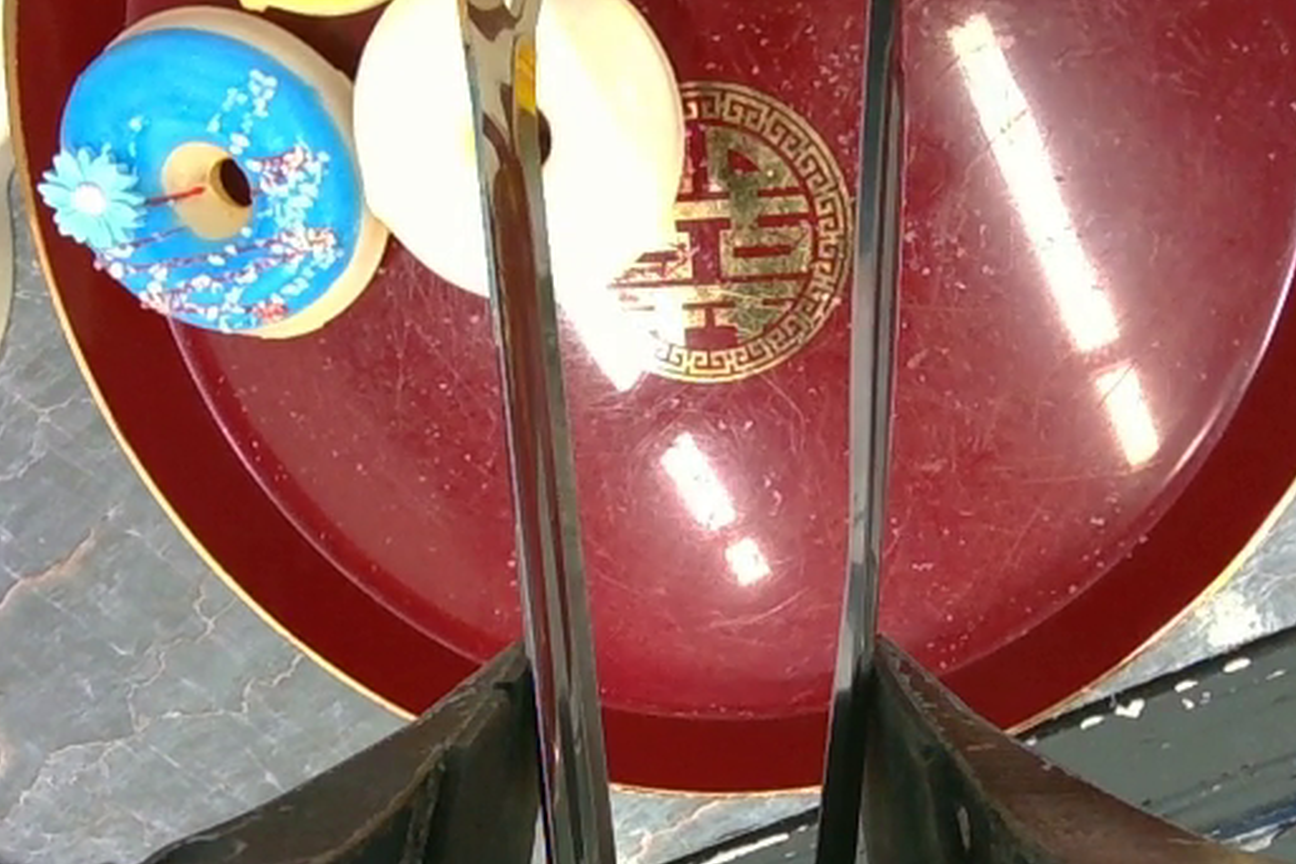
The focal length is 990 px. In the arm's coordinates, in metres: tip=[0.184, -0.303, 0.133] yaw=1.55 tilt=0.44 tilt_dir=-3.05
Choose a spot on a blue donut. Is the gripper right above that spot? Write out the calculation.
Blue donut: at (168, 89)
Where the gripper would land: (727, 422)
Error right in the picture ~ -0.113 m
Error up in the picture ~ 0.081 m
Picture right, in the arm's axes = (cos(yaw), sin(yaw)) = (cos(1.55), sin(1.55)) = (0.021, 1.000)
Picture up, in the arm's axes = (-sin(yaw), cos(yaw)) = (-1.000, 0.021)
Move = error right * picture right + error up * picture up = -0.113 * (0.021, 1.000) + 0.081 * (-1.000, 0.021) = (-0.083, -0.111) m
New position = tip + move = (0.184, -0.303) + (-0.083, -0.111) = (0.101, -0.414) m
Length of the move = sqrt((-0.083)**2 + (-0.111)**2) = 0.139 m
Lined up (within 0.02 m)? 0.139 >= 0.02, so no
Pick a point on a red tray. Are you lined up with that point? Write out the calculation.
Red tray: at (1165, 152)
Where the gripper would land: (727, 422)
Error right in the picture ~ 0.099 m
Error up in the picture ~ 0.066 m
Picture right, in the arm's axes = (cos(yaw), sin(yaw)) = (cos(1.55), sin(1.55)) = (0.021, 1.000)
Picture up, in the arm's axes = (-sin(yaw), cos(yaw)) = (-1.000, 0.021)
Move = error right * picture right + error up * picture up = 0.099 * (0.021, 1.000) + 0.066 * (-1.000, 0.021) = (-0.064, 0.100) m
New position = tip + move = (0.184, -0.303) + (-0.064, 0.100) = (0.120, -0.203) m
Length of the move = sqrt((-0.064)**2 + 0.100**2) = 0.119 m
Lined up (within 0.02 m)? 0.119 >= 0.02, so no
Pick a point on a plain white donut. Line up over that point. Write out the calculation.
Plain white donut: at (610, 94)
Where the gripper would land: (727, 422)
Error right in the picture ~ -0.023 m
Error up in the picture ~ 0.079 m
Picture right, in the arm's axes = (cos(yaw), sin(yaw)) = (cos(1.55), sin(1.55)) = (0.021, 1.000)
Picture up, in the arm's axes = (-sin(yaw), cos(yaw)) = (-1.000, 0.021)
Move = error right * picture right + error up * picture up = -0.023 * (0.021, 1.000) + 0.079 * (-1.000, 0.021) = (-0.079, -0.021) m
New position = tip + move = (0.184, -0.303) + (-0.079, -0.021) = (0.105, -0.324) m
Length of the move = sqrt((-0.079)**2 + (-0.021)**2) = 0.082 m
Lined up before moving (within 0.02 m)? 0.082 >= 0.02, so no
